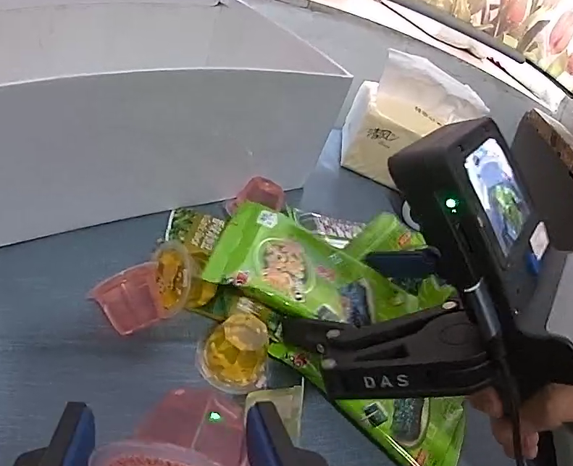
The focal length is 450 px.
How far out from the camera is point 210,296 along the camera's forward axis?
0.28 m

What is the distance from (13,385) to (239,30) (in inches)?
15.74

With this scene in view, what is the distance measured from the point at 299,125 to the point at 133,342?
0.687 feet

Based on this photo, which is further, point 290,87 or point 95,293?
point 290,87

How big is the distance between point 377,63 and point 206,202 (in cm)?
38.7

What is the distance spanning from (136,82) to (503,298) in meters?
0.22

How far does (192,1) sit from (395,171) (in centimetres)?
35.1

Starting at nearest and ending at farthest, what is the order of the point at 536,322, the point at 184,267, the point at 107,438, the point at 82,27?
the point at 536,322 < the point at 107,438 < the point at 184,267 < the point at 82,27

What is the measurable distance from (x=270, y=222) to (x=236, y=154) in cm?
7.0

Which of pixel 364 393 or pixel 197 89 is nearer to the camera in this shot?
pixel 364 393

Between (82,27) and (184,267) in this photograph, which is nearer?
(184,267)

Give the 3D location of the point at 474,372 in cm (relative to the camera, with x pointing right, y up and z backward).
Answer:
(8.7, -5.7, -18.1)

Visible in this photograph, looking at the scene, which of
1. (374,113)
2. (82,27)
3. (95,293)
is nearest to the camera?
(95,293)

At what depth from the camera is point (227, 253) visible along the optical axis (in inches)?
10.57

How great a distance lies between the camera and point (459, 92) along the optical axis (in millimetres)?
429

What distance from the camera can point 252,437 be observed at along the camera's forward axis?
10.5cm

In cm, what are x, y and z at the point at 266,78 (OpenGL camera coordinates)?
(-1.0, 10.6, -29.5)

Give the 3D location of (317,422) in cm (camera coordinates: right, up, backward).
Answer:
(2.3, -11.2, -25.3)

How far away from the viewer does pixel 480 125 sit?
212mm

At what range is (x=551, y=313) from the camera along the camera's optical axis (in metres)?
0.17

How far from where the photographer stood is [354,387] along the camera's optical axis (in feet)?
0.70

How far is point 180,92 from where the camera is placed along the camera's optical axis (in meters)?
0.26

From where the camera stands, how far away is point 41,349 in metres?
0.22
